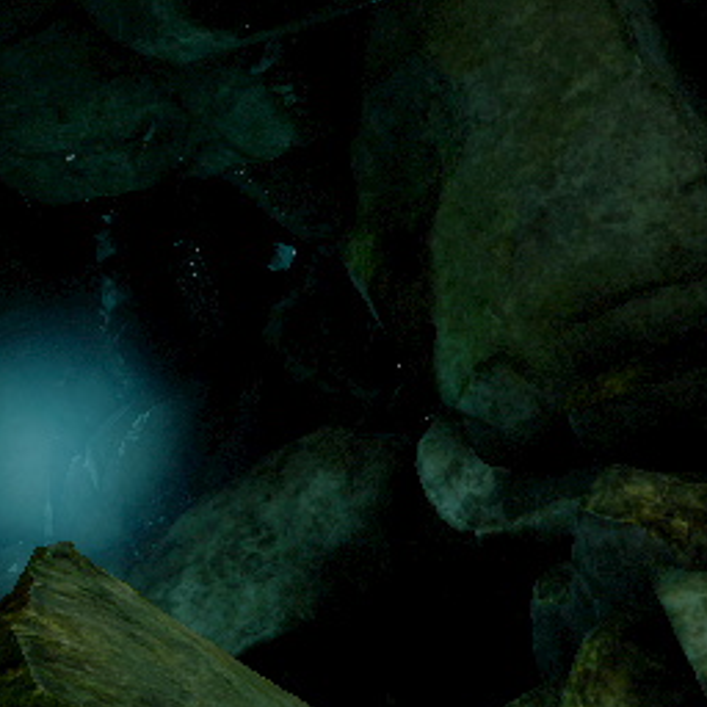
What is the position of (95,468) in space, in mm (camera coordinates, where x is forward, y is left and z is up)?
(23296, 6917, -2988)

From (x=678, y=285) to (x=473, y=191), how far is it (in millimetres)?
2199

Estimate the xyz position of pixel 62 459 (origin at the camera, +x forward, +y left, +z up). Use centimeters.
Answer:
(2457, 828, -297)

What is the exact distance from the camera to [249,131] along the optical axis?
42.4ft

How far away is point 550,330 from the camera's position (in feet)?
33.2

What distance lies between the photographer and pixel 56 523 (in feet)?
78.8

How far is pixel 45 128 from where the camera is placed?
1357 cm

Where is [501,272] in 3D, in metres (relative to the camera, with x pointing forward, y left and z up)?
(10.19, -1.50, 0.96)

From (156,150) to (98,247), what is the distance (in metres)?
9.76

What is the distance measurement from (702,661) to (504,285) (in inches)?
156

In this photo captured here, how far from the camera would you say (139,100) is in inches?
521

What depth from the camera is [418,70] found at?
34.6ft

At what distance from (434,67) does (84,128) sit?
6364mm

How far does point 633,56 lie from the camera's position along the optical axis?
29.8 ft

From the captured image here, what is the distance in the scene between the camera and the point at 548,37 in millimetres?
9390

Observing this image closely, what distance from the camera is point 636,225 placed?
9.65 m

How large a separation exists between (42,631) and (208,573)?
477 inches
